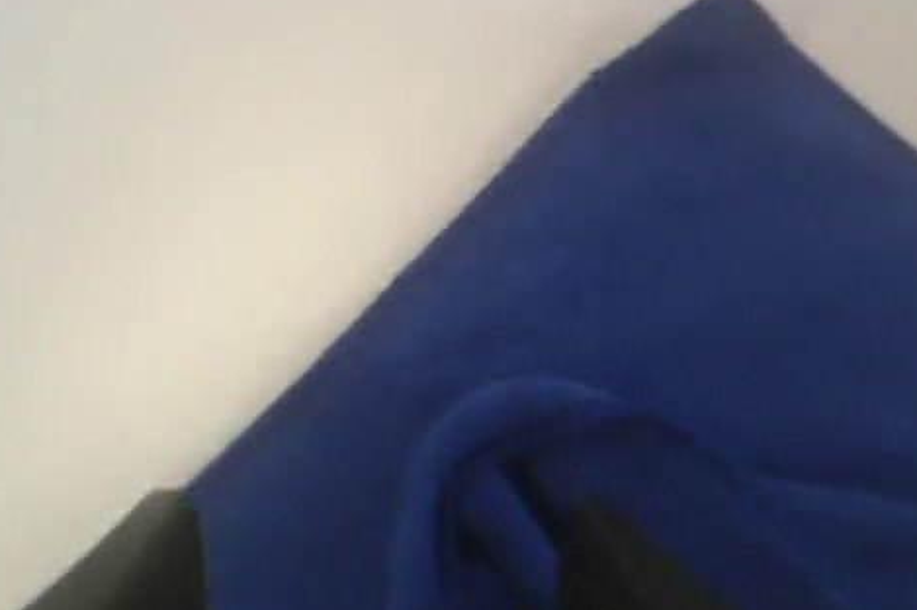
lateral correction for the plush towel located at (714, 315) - Right.
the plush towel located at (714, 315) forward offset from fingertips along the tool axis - 9.1cm.
